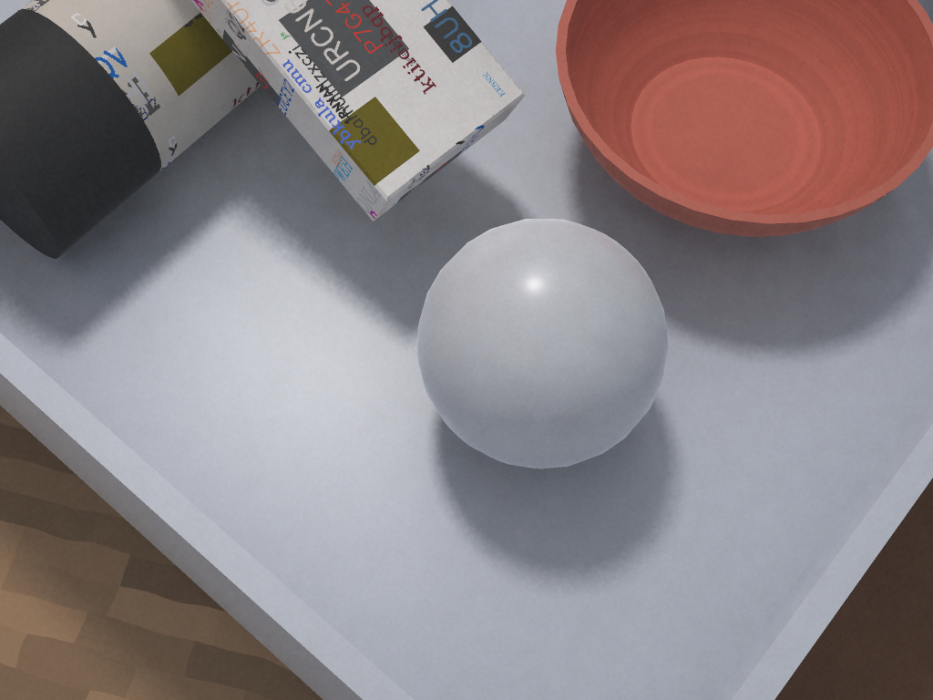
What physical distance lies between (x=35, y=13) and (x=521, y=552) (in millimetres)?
203

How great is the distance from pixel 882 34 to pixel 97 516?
27.9cm

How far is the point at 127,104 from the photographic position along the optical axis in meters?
0.335

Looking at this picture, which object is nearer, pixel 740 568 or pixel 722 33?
pixel 740 568

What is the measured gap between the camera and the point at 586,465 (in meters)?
0.340

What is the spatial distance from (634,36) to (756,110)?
0.047 meters

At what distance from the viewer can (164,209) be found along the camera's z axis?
14.80 inches

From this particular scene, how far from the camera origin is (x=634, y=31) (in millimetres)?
391

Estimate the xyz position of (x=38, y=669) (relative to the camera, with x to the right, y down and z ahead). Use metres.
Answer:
(-0.113, 0.084, 0.315)

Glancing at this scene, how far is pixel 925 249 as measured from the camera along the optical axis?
1.226ft

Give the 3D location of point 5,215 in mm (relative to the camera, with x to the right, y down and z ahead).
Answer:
(-139, -41, 360)

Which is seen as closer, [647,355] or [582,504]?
[647,355]

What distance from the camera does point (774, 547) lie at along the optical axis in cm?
33.0

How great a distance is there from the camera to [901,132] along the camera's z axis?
1.186ft

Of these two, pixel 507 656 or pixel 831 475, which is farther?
pixel 831 475

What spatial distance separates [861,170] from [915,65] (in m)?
0.036

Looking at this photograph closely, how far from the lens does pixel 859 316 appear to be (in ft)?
1.190
